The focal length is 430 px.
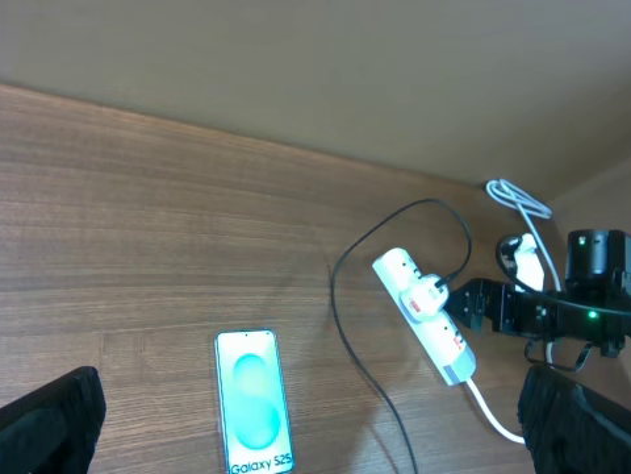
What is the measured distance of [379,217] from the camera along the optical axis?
68.6 centimetres

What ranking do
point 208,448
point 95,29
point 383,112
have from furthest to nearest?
point 383,112
point 95,29
point 208,448

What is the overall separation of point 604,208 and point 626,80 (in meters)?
0.323

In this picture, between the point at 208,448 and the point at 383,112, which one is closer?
the point at 208,448

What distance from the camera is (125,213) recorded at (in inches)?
18.57

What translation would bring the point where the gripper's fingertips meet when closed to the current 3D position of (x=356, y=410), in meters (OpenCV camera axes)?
(0.051, 0.171, 0.409)

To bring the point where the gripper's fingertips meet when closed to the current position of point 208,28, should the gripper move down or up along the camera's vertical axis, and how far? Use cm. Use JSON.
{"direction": "up", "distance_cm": 26.0}

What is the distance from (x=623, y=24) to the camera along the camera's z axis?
0.556 metres

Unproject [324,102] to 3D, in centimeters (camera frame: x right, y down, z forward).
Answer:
(1.2, -18.8, 59.4)

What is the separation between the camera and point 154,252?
0.468m

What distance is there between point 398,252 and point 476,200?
32.4cm

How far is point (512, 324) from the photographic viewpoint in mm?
544

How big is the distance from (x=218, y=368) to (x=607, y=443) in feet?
1.362

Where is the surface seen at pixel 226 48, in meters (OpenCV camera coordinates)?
(-0.102, -0.217, 0.487)

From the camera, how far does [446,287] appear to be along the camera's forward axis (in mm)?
599

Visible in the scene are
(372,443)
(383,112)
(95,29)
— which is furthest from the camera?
(383,112)

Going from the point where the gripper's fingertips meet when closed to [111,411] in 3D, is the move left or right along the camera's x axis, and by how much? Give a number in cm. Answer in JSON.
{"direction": "left", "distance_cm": 18.2}

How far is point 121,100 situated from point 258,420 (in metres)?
0.413

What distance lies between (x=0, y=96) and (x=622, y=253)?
0.700 meters

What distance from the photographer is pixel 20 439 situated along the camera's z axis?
0.227 ft

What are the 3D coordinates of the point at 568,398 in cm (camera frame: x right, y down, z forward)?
(4.7, 3.0, 7.8)

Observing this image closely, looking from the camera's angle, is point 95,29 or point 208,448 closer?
point 208,448

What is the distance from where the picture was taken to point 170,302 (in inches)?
17.76

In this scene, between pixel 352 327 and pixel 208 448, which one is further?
pixel 352 327

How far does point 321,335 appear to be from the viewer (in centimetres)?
52.8

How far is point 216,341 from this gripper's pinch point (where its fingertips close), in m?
0.381

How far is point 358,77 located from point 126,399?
46.1 centimetres
